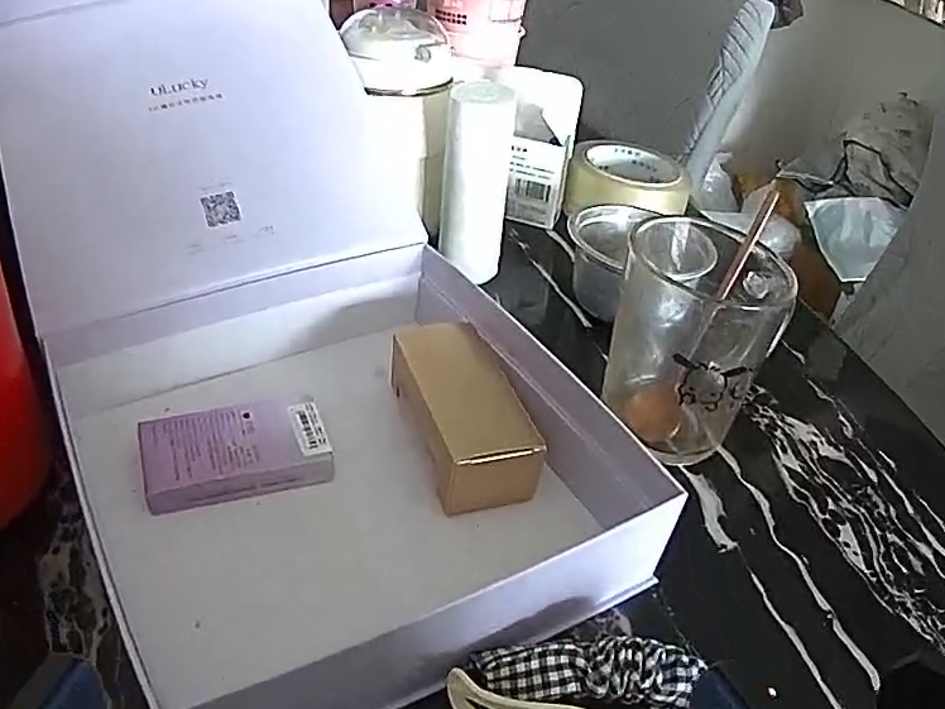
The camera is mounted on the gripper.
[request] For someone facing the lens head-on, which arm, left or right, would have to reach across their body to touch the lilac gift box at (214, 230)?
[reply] Left
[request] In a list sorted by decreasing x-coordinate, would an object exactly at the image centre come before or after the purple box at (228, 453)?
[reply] Before
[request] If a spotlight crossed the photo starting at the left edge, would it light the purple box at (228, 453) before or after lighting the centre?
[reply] Before
